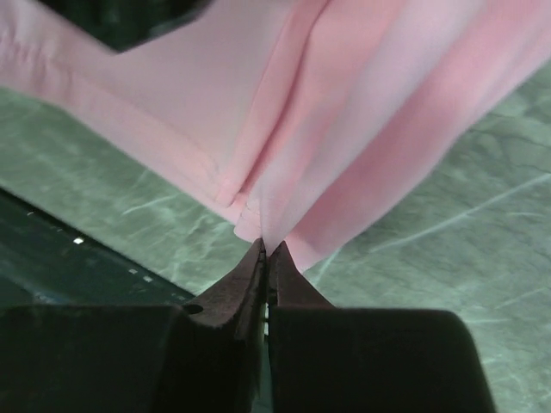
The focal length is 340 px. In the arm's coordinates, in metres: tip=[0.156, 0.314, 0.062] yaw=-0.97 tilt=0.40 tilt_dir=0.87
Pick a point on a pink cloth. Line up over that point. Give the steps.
Pink cloth: pixel (297, 115)
Going straight down, the gripper lands at: (275, 226)
Gap right in the picture ≈ 0.007 m
Gap up in the picture ≈ 0.047 m
Picture right, in the arm's axes = (cos(yaw), sin(yaw)) = (cos(-0.97), sin(-0.97)) = (0.565, -0.825)
Picture up, in the arm's axes = (-sin(yaw), cos(yaw)) = (0.825, 0.565)
Move = gap right * picture right + gap up * picture up = 0.007 * (0.565, -0.825) + 0.047 * (0.825, 0.565) = (0.043, 0.021) m
Target = tip + move = (0.156, 0.314) + (0.043, 0.021) = (0.199, 0.335) m
Distance to move = sqrt(0.043^2 + 0.021^2) = 0.048 m
Already lined up (within 0.02 m)? 0.048 >= 0.02, so no
